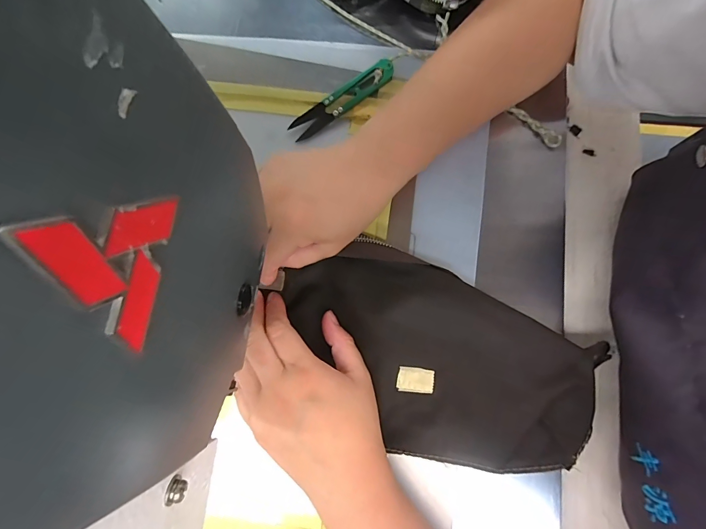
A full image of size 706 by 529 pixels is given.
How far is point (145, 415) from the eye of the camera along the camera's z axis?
105 millimetres

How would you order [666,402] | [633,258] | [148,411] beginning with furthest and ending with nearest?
[633,258], [666,402], [148,411]

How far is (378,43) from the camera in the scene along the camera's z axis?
1.083 feet

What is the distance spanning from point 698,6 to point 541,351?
0.709 ft

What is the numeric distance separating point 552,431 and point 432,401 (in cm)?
8.3

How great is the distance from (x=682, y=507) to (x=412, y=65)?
35.4 centimetres

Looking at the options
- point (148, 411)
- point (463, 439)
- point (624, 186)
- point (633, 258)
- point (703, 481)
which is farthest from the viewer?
point (624, 186)

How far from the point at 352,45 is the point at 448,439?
0.346 metres

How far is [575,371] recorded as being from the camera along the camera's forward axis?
0.238m

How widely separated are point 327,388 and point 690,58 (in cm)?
29.7

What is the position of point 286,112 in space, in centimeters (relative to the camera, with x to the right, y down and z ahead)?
(-6.0, -13.6, 31.5)

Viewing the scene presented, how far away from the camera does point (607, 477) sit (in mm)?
256

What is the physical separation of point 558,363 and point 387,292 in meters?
0.125

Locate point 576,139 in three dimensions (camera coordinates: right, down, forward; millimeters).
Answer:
(200, -112, 313)

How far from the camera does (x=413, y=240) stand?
28.9 centimetres

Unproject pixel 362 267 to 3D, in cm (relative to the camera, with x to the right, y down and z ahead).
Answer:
(0.7, 0.2, 26.3)

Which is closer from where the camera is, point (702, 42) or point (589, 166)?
point (702, 42)

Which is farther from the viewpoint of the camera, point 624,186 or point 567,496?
point 624,186

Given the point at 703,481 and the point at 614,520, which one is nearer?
the point at 703,481

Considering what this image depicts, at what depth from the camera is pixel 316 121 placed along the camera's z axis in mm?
310

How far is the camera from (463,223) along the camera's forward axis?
291 millimetres

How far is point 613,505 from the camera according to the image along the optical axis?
251 millimetres

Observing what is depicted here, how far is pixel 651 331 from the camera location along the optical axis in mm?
217
